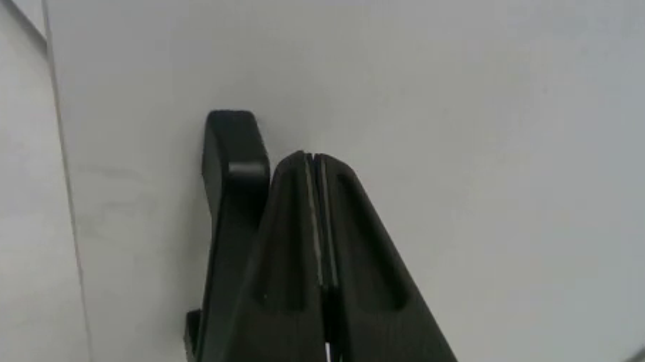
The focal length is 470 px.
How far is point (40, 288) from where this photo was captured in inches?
30.95

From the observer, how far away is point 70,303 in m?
0.779

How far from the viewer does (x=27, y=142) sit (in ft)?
3.566

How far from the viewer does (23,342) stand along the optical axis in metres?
0.700

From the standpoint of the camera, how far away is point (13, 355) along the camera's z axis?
679 millimetres

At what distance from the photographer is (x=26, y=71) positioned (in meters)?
1.347

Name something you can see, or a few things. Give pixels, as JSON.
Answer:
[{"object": "door", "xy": [507, 95]}, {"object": "handle", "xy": [230, 210]}]

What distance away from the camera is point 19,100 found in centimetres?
121.9

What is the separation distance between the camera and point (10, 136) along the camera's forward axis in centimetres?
108.8
